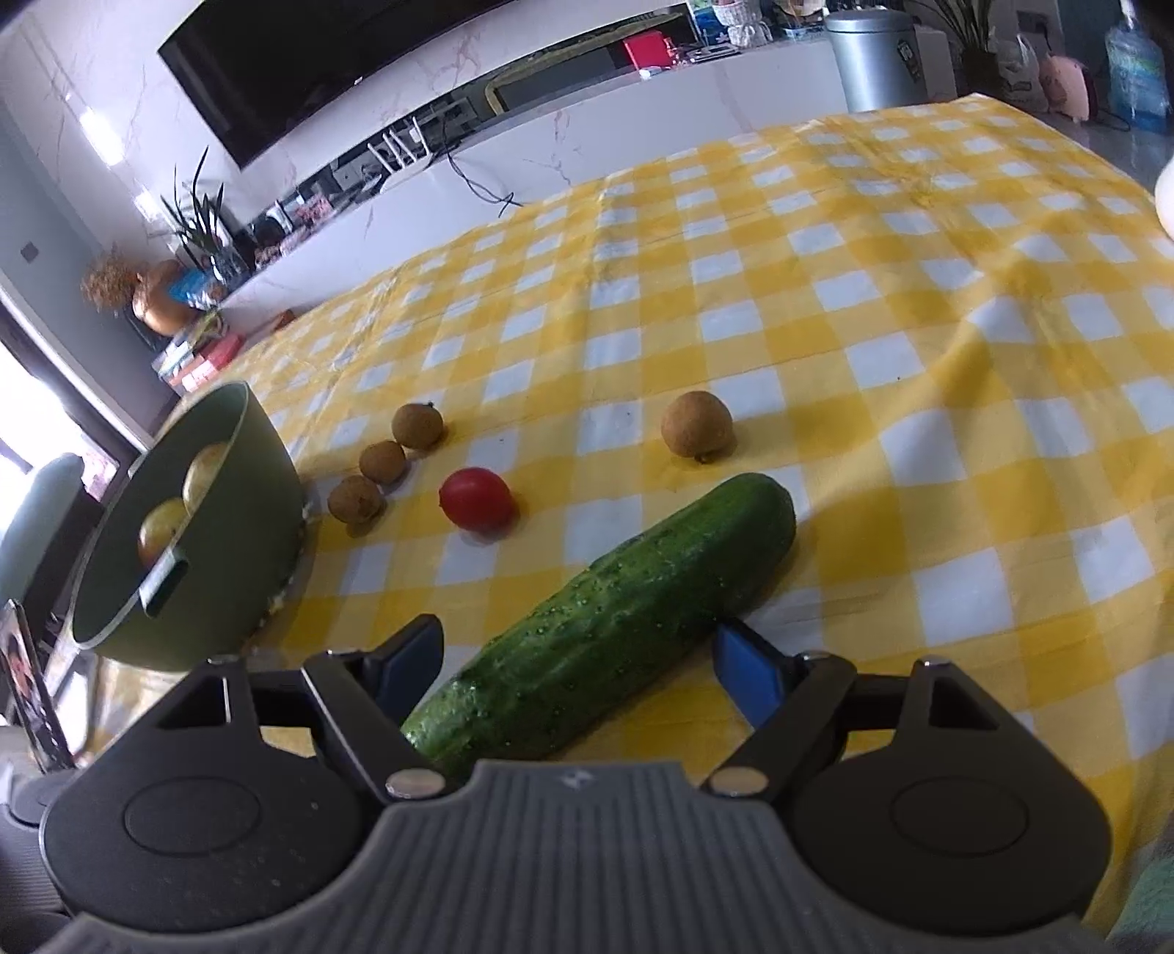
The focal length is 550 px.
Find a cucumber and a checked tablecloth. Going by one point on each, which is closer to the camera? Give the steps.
Cucumber: at (617, 624), depth ≈ 13.5 cm
Checked tablecloth: at (918, 309), depth ≈ 21.1 cm
Comparison: 13.5 < 21.1
Closer to the camera: cucumber
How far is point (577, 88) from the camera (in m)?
1.42
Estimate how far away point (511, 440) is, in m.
0.27
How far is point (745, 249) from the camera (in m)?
0.30
